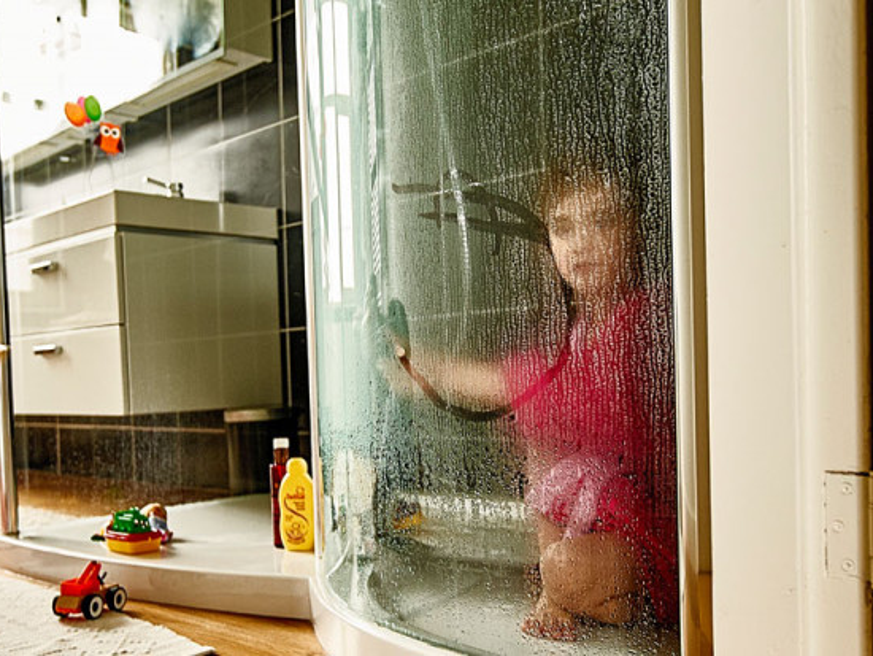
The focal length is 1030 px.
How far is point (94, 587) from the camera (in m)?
1.37
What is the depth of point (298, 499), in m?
1.56
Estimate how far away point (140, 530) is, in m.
1.56
